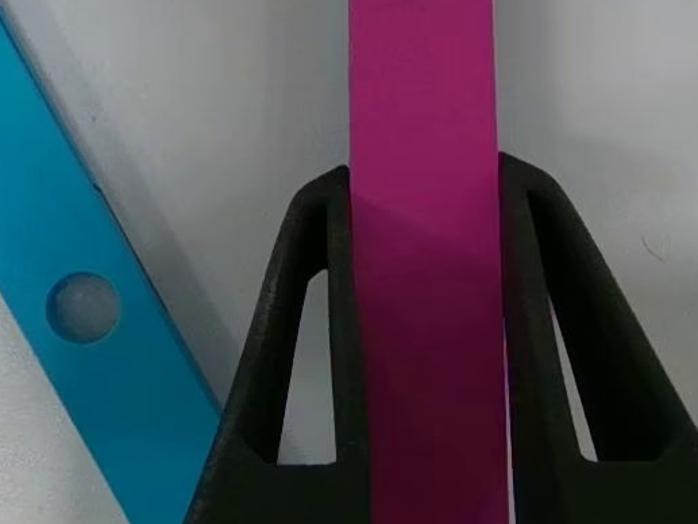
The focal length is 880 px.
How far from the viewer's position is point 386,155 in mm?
120

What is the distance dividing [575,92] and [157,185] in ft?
0.21

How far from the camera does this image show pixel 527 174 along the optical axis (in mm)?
121

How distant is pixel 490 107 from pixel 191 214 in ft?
0.15

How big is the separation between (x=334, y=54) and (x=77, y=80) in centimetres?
3.8

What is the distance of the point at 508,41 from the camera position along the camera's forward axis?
134 millimetres

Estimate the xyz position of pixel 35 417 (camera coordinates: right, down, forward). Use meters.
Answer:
(-0.045, 0.022, 0.126)

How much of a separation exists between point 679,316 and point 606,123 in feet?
0.10

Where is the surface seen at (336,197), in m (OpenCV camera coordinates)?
(-0.002, -0.009, 0.120)

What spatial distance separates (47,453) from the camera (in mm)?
126

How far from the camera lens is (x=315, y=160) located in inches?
5.16

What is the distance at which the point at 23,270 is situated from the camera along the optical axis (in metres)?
0.12

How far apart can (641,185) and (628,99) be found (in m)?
0.01

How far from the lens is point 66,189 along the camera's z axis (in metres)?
0.12

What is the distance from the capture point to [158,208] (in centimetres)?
12.9

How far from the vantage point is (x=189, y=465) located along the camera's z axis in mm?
122

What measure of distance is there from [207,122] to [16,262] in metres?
0.03

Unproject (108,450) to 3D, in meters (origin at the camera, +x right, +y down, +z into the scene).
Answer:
(-0.033, 0.026, 0.121)
